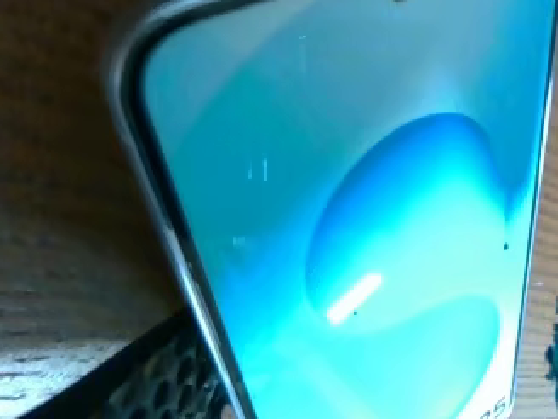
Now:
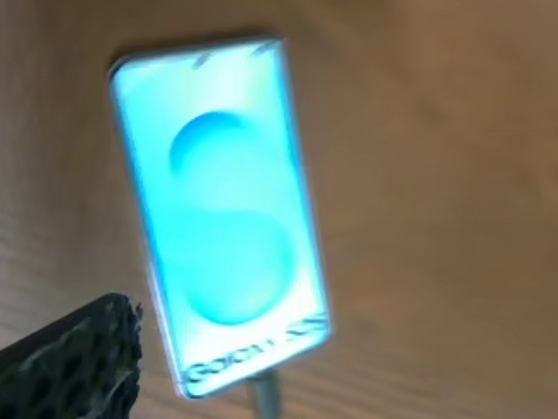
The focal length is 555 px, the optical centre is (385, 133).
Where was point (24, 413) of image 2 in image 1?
on the gripper
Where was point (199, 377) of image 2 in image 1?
out of view
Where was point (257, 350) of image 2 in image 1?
out of view
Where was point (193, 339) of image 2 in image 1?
out of view
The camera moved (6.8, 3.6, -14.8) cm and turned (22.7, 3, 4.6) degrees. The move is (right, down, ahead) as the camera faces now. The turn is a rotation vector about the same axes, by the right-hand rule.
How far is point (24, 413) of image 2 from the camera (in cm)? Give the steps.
In image 1: it moves with the camera, so can't triangulate
Depth: about 6.9 cm
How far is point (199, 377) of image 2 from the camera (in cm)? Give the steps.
In image 1: out of view, so can't triangulate
Depth: about 23.5 cm
